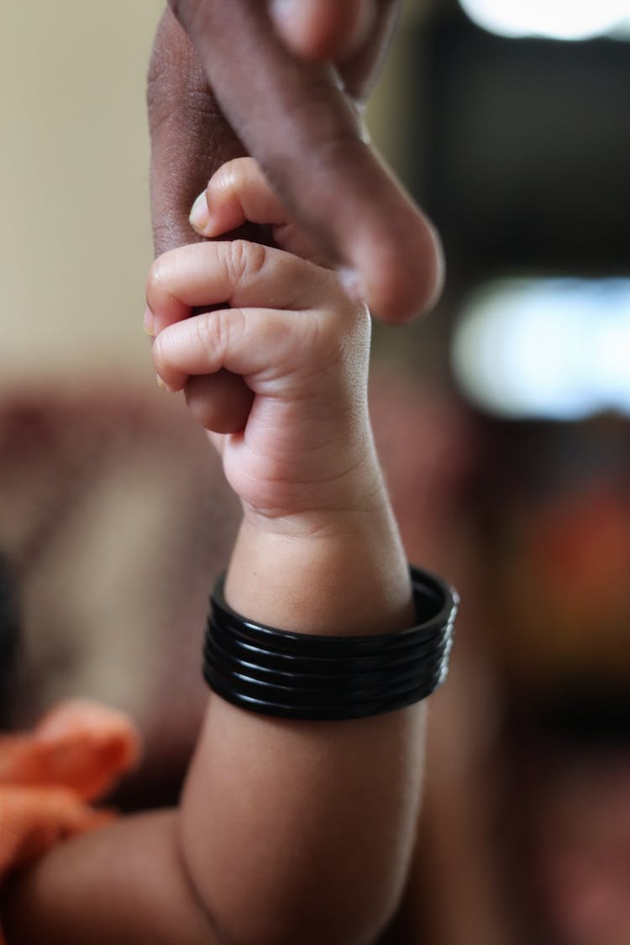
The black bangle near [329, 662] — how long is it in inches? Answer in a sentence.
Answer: A ruler laid along the black bangle near [329, 662] would read about 1.7 inches.
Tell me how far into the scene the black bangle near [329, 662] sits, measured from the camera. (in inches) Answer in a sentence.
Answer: The black bangle near [329, 662] sits 10.3 inches from the camera.
